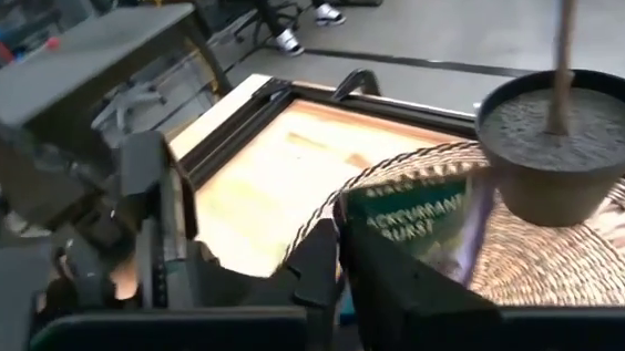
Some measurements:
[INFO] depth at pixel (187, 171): 58.0 centimeters
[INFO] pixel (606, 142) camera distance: 26.5 centimeters
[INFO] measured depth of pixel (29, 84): 81.4 centimeters
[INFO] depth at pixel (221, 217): 49.3 centimeters
